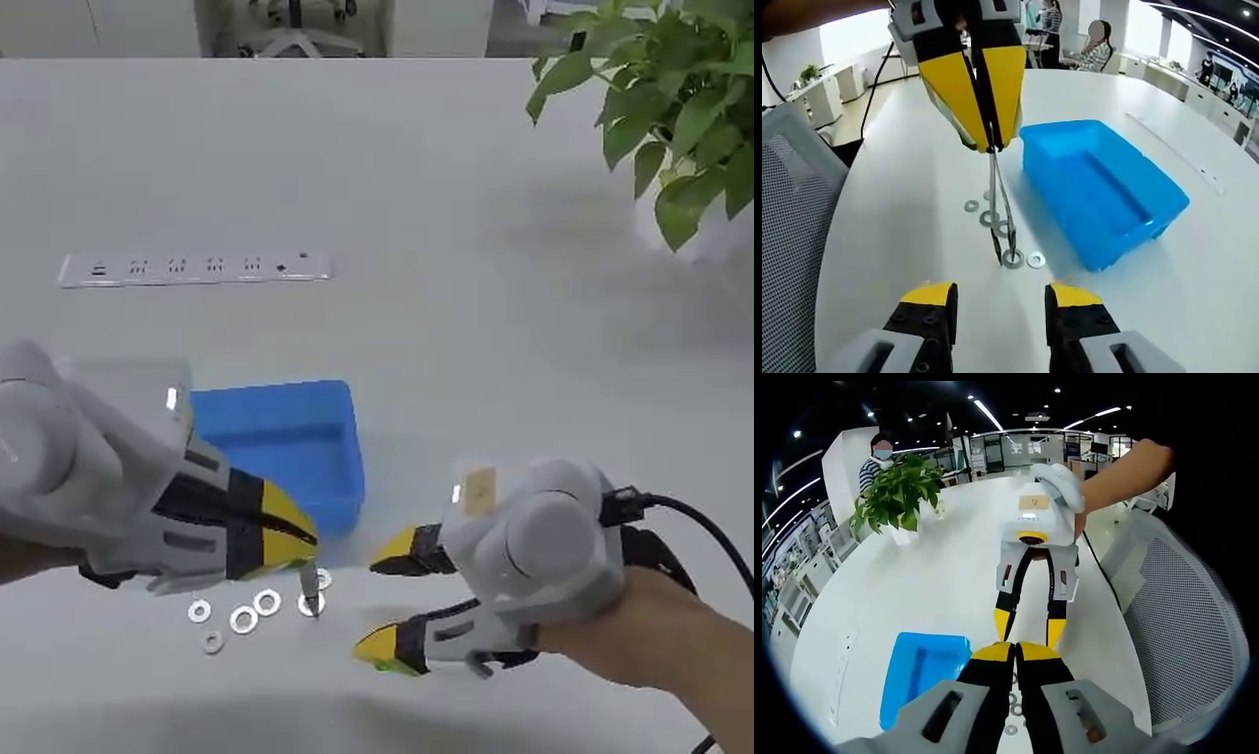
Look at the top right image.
I need to know: is the point at (954,140) over 20 inches from the camera? Write 1 for yes and 0 for no. 0
Need depth of the point at (989,345) from the camera. [inches] Roughly is fine. The camera is 5 inches from the point at (989,345).
Need to know the nearer one: the point at (989,356) or the point at (908,278). That's the point at (989,356).
How far away does the point at (884,295) sit from the point where this was shot in inches? Roughly is fine. Close to 5 inches.
Depth estimate for the point at (1131,50), please. [inches] Roughly is fine. The depth is 137 inches.
distance from camera to the point at (1005,225) in inches? Roughly is fine. Around 8 inches.
